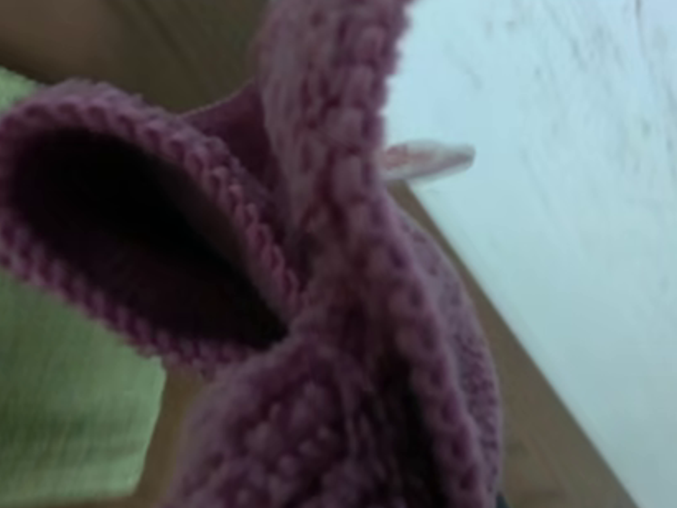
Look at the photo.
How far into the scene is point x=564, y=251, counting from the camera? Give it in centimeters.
33.8 centimeters.
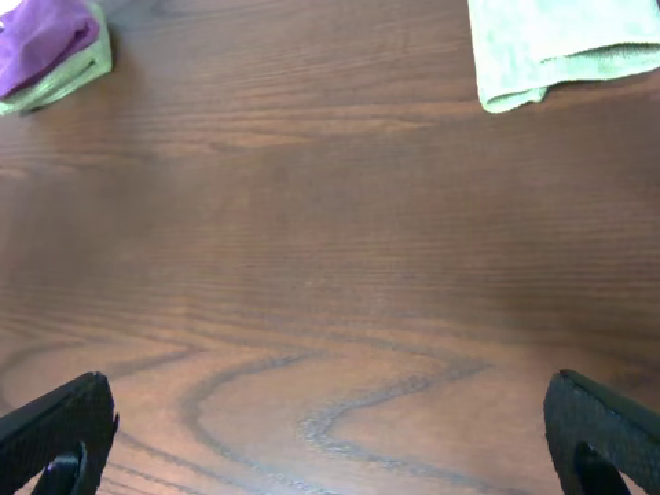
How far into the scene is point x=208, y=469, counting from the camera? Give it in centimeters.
28.9 centimeters.
